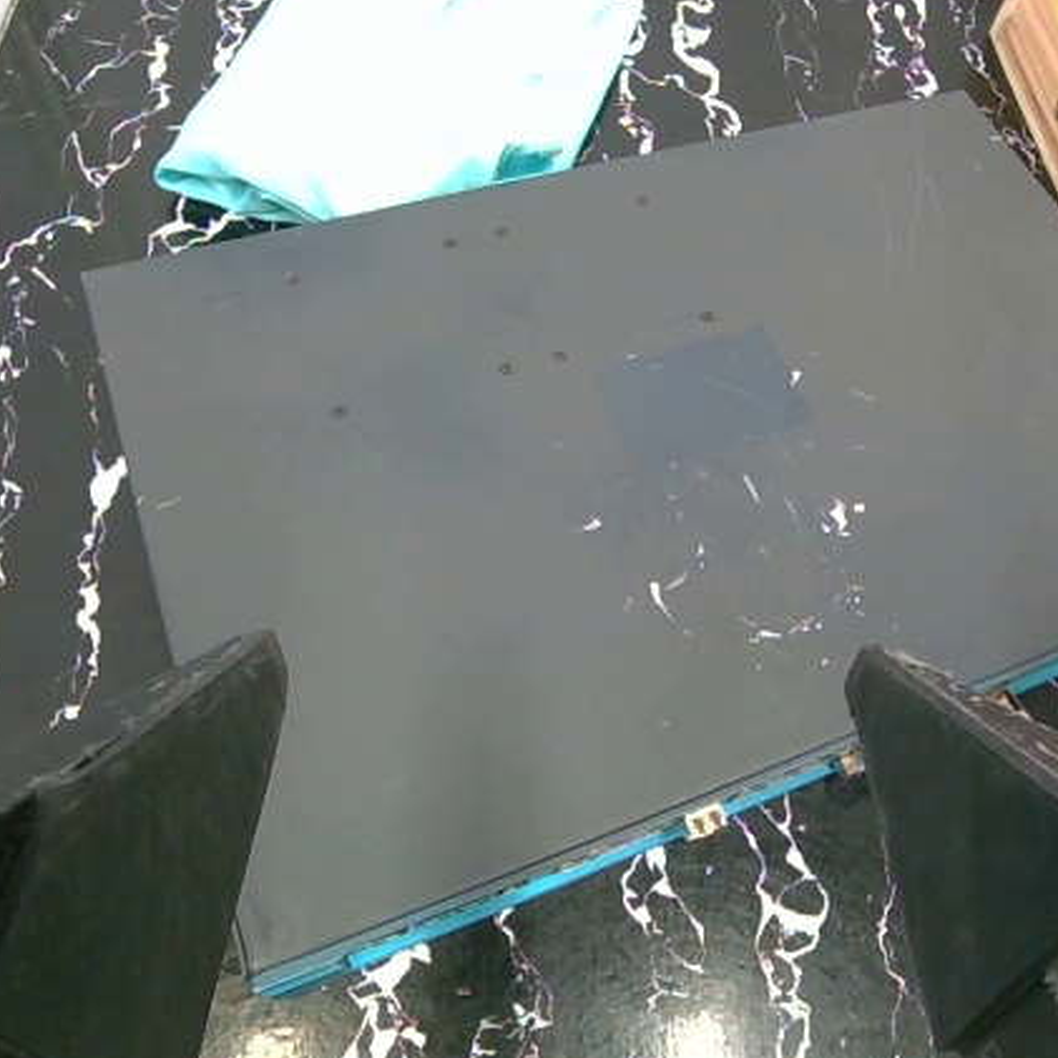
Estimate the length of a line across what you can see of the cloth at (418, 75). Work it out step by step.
True size ≈ 20.5 cm
Edge pixels: (222, 75), (614, 75)
Size in the image = 614 − 222 = 392 px
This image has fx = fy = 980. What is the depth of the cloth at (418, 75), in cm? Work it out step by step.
Distance from the camera = focal length × true size ÷ size in the image = 980 × 20.5 ÷ 392 = 51.2 cm
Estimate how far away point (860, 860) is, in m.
0.360
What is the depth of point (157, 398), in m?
0.369
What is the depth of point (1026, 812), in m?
0.097
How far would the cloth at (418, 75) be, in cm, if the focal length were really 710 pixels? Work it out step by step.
Distance from the camera = focal length × true size ÷ size in the image = 710 × 20.5 ÷ 392 = 37.1 cm
